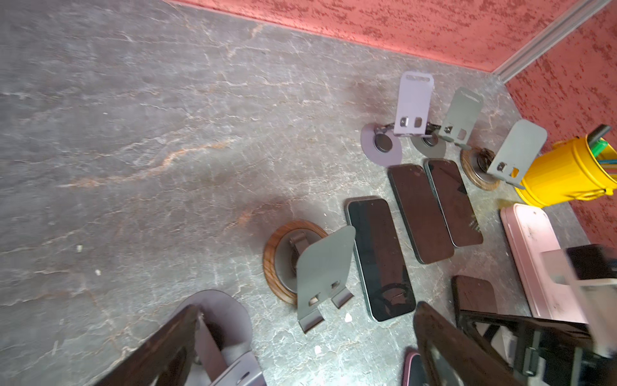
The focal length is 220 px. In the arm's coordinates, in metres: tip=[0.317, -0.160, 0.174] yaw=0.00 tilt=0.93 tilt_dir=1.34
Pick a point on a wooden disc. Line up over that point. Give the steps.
Wooden disc: pixel (286, 295)
Where the gripper would land: (260, 305)
Offset right in the image: about 0.026 m
Offset up in the image: about 0.009 m
Image right, in the arm's axes = (cos(yaw), sin(yaw)) = (cos(0.00), sin(0.00)) = (1.000, 0.000)
Image up, in the arm's axes = (-sin(yaw), cos(yaw)) = (0.000, 1.000)
Move = offset right * image right + offset up * image up = 0.026 * (1.000, 0.000) + 0.009 * (0.000, 1.000) = (0.026, 0.009) m
New position = tip + move = (0.317, -0.160) + (0.026, 0.009) = (0.343, -0.151) m
Length of the move = sqrt(0.026^2 + 0.009^2) = 0.028 m
Lined up already (within 0.02 m)? 0.028 >= 0.02, so no
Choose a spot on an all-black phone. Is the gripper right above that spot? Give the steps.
All-black phone: pixel (382, 268)
Where the gripper would land: (260, 305)
Offset right in the image: about 0.156 m
Offset up in the image: about 0.039 m
Image right, in the arm's axes = (cos(yaw), sin(yaw)) = (cos(0.00), sin(0.00)) = (1.000, 0.000)
Image up, in the arm's axes = (-sin(yaw), cos(yaw)) = (0.000, 1.000)
Move = offset right * image right + offset up * image up = 0.156 * (1.000, 0.000) + 0.039 * (0.000, 1.000) = (0.156, 0.039) m
New position = tip + move = (0.317, -0.160) + (0.156, 0.039) = (0.473, -0.121) m
Length of the move = sqrt(0.156^2 + 0.039^2) = 0.161 m
Lined up (within 0.02 m)? 0.161 >= 0.02, so no
